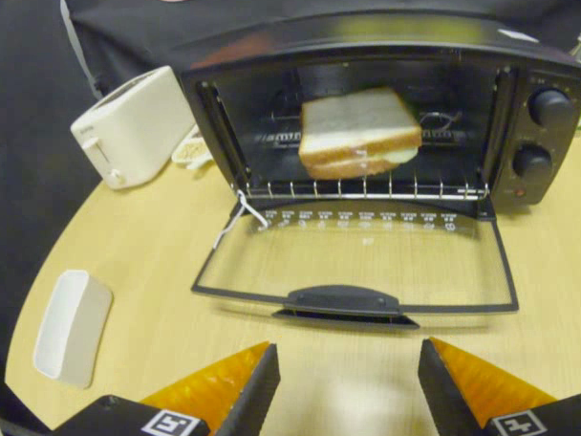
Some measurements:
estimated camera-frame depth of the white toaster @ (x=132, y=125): 42.4 cm
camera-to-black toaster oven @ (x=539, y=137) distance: 18.4 cm
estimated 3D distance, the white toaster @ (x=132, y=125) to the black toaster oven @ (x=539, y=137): 52.6 cm
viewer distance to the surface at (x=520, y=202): 24.4 cm
